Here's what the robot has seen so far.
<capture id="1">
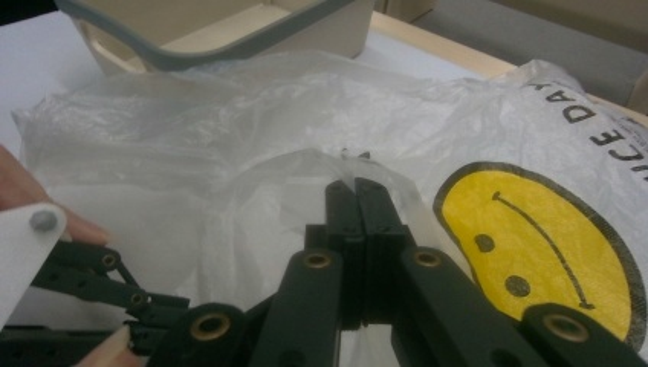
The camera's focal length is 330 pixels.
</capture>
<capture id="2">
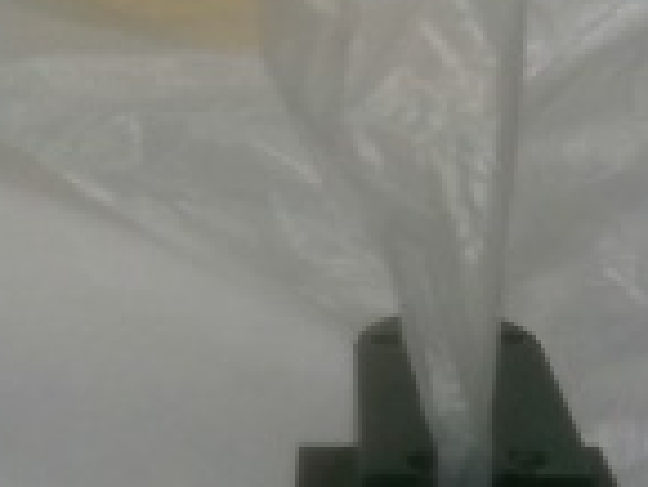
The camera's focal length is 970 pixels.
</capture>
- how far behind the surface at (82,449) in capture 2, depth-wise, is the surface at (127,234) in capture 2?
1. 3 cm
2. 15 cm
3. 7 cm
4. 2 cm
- 1. 3 cm
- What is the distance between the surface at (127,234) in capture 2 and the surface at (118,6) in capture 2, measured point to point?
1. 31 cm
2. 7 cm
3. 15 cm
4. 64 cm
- 2. 7 cm
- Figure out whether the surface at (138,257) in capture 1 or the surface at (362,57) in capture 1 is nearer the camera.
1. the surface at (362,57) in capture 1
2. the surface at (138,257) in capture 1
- 2. the surface at (138,257) in capture 1
